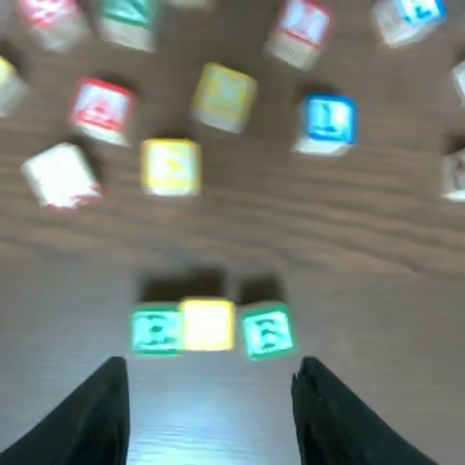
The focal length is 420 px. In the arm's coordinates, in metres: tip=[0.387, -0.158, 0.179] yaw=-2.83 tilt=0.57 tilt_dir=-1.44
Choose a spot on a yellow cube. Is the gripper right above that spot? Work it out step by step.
Yellow cube: pixel (207, 311)
Going straight down, the gripper lands at: (176, 316)
Gap right in the picture ≈ 0.019 m
Gap up in the picture ≈ 0.002 m
Picture right, in the arm's axes = (cos(yaw), sin(yaw)) = (cos(-2.83), sin(-2.83)) = (-0.952, -0.307)
Picture up, in the arm's axes = (-sin(yaw), cos(yaw)) = (0.307, -0.952)
Move = gap right · picture right + gap up · picture up = 0.019 · (-0.952, -0.307) + 0.002 · (0.307, -0.952) = (-0.017, -0.008) m
New position = tip + move = (0.387, -0.158) + (-0.017, -0.008) = (0.370, -0.166) m
Length of the move = √((-0.017)² + (-0.008)²) = 0.019 m
Lined up (within 0.02 m)? 0.019 < 0.02, so yes
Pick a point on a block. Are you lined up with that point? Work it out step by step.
Block: pixel (224, 98)
Going straight down, the gripper lands at: (176, 316)
Gap right in the picture ≈ 0.028 m
Gap up in the picture ≈ 0.137 m
Picture right, in the arm's axes = (cos(yaw), sin(yaw)) = (cos(-2.83), sin(-2.83)) = (-0.952, -0.307)
Picture up, in the arm's axes = (-sin(yaw), cos(yaw)) = (0.307, -0.952)
Move = gap right · picture right + gap up · picture up = 0.028 · (-0.952, -0.307) + 0.137 · (0.307, -0.952) = (0.015, -0.139) m
New position = tip + move = (0.387, -0.158) + (0.015, -0.139) = (0.402, -0.297) m
Length of the move = √(0.015² + (-0.139)²) = 0.140 m
Lined up (within 0.02 m)? 0.140 ≥ 0.02, so no
